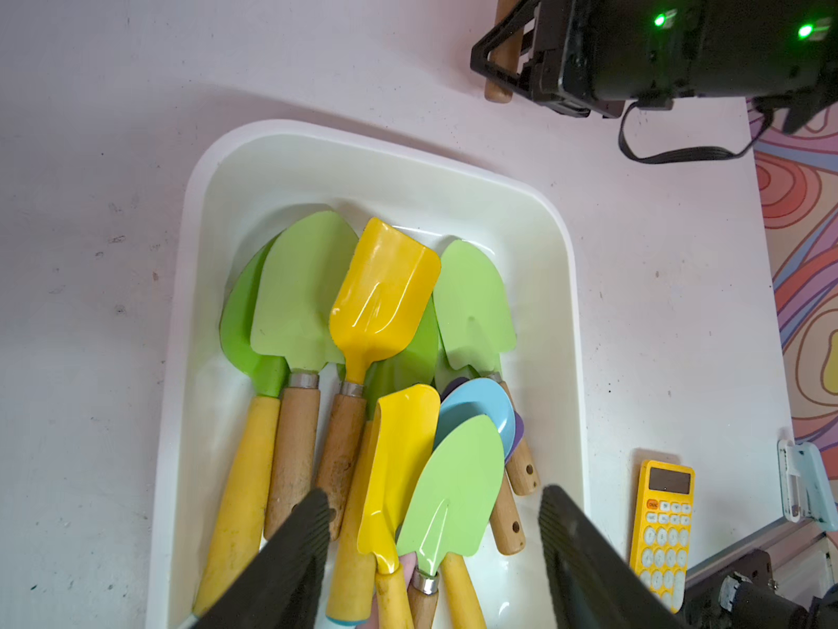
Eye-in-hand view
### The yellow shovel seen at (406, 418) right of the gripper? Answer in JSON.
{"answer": false}

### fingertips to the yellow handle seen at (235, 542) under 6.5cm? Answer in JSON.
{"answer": false}

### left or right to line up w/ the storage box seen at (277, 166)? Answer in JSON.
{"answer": "left"}

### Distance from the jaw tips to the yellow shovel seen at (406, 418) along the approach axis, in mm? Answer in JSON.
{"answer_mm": 102}

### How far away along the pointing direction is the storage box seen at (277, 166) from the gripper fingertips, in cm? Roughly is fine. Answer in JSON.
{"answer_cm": 15}

